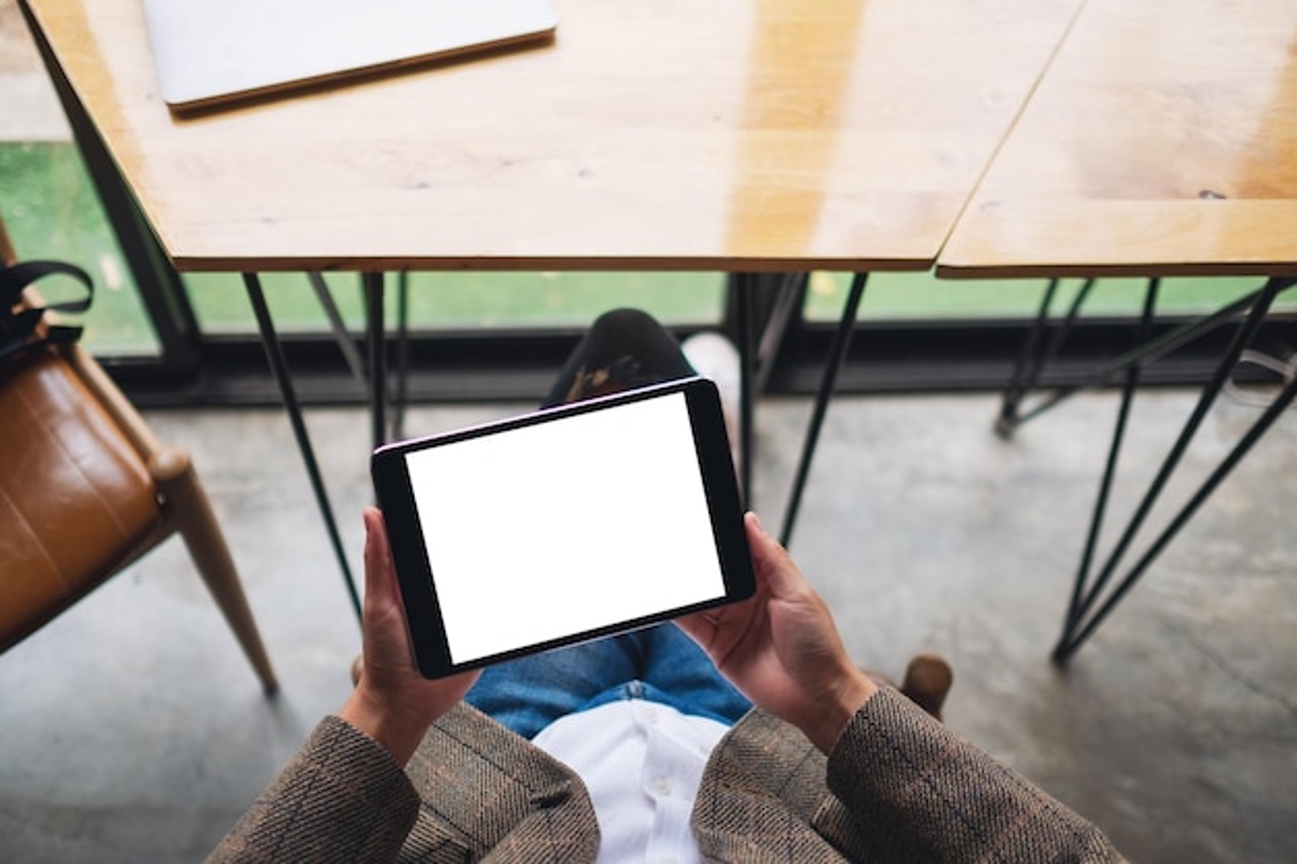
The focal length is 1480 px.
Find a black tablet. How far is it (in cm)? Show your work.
Location: (562, 523)
Opposite edges: (396, 568), (732, 481)
Size in pixels = √((732 − 396)² + (568 − 481)²) = 347 px
Actual size ≈ 19.8 cm
Depth = focal length × actual size / size in pixels = 1480 × 19.8 / 347 = 84.4 cm
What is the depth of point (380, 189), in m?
0.928
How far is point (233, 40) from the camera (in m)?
0.970
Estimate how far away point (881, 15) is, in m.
1.050
